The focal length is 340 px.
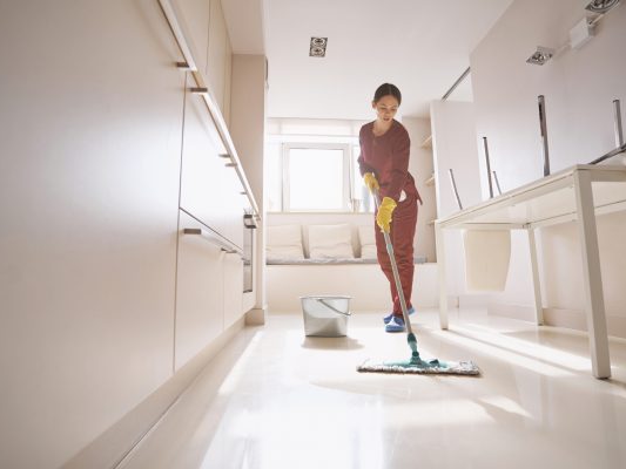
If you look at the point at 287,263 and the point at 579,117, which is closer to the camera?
the point at 579,117

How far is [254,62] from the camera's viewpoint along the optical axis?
2.76 meters

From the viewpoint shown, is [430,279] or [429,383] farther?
[430,279]

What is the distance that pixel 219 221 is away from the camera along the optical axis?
3.61ft

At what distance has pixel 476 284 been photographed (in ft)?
6.55

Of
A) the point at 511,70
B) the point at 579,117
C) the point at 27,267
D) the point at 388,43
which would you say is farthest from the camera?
the point at 388,43

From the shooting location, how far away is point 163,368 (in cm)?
61

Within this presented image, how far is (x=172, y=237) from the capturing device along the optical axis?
0.66 m

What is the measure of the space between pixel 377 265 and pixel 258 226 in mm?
1610

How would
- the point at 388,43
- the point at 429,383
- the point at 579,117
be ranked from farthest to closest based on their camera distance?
1. the point at 388,43
2. the point at 579,117
3. the point at 429,383

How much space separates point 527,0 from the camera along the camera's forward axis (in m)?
2.39

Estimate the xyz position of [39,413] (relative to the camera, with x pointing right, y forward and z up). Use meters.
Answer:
(-0.23, 0.29, -0.15)

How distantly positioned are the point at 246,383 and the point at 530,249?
1975mm

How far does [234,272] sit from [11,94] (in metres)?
1.21

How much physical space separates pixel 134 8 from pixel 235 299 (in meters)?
1.12

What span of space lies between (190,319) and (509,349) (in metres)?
1.30

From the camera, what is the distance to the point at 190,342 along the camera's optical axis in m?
0.78

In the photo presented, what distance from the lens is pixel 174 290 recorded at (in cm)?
67

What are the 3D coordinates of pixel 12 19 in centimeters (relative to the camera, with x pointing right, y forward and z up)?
(-23, 27, 17)

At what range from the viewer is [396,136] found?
92.7 inches

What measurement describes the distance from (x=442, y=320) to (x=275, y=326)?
1.05 metres

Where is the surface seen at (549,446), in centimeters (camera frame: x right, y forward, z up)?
(41, 59, -37)
